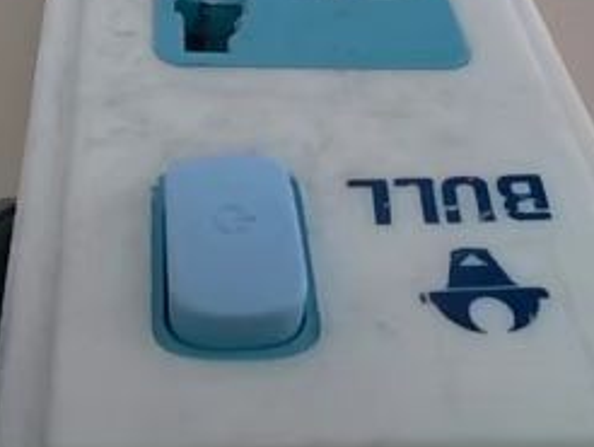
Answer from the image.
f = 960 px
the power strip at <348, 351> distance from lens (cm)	6.9
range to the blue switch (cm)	7.1
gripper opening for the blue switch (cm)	1.1
